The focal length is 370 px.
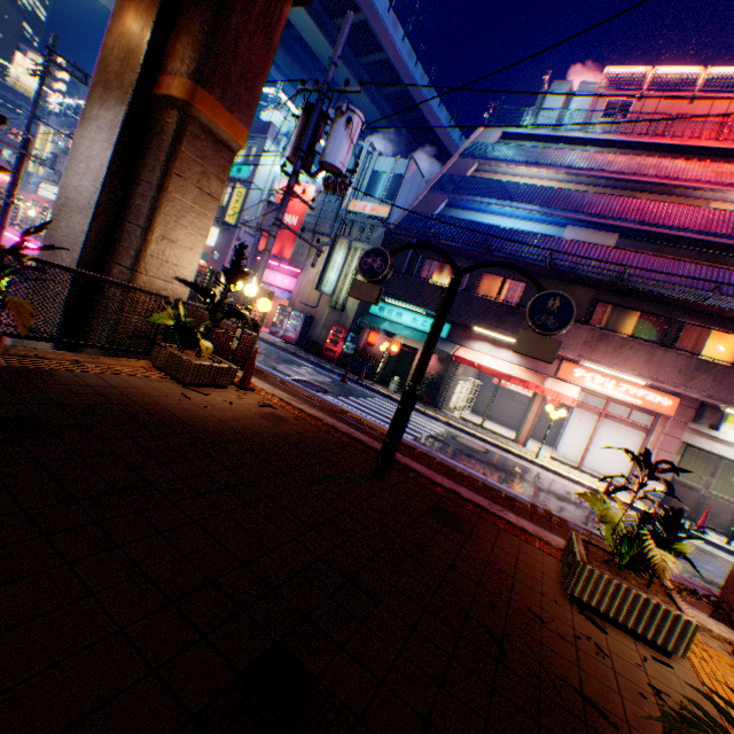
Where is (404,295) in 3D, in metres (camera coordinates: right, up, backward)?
(1.77, 3.40, -17.39)

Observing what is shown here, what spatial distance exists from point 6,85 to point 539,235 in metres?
68.8

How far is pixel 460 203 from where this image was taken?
64.1 feet

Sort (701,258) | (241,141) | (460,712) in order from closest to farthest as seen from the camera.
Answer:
(460,712) < (241,141) < (701,258)

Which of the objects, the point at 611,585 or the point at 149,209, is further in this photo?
the point at 149,209

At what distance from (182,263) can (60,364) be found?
3310mm

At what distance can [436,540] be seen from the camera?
4105 mm

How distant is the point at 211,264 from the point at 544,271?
20.6m

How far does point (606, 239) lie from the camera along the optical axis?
16.7 metres

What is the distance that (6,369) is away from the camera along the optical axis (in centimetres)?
425

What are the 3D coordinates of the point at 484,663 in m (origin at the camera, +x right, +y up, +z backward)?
(0.83, -2.08, -2.58)

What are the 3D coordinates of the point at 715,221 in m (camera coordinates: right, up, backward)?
(13.96, 5.82, -14.72)

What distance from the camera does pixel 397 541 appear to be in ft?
12.3

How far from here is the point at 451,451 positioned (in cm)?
1081

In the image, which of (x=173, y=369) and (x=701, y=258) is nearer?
(x=173, y=369)

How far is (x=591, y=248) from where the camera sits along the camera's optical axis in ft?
49.3

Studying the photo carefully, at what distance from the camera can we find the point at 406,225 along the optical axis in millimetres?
18109

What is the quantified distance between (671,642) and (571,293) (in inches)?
573

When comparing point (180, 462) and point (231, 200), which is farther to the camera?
point (231, 200)

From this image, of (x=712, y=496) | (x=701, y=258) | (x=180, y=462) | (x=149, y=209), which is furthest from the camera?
(x=701, y=258)

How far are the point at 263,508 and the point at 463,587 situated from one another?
200 centimetres

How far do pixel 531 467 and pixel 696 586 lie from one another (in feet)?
22.1

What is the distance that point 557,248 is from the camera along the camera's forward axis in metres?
15.4
